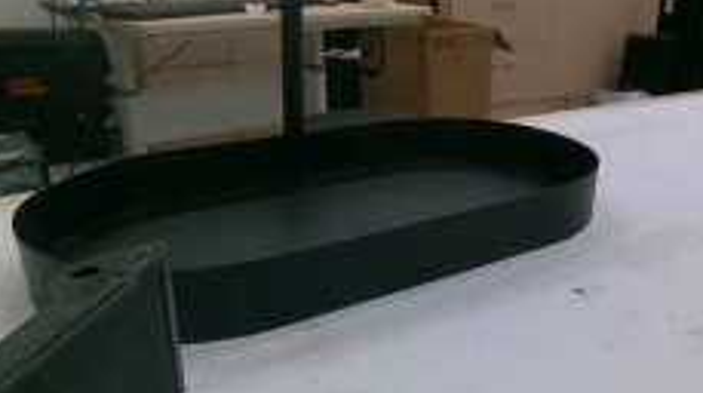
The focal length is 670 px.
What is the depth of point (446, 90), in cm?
230.0
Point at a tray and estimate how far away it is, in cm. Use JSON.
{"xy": [308, 216], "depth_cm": 36.3}
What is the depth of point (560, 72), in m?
3.190
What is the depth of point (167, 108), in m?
1.769
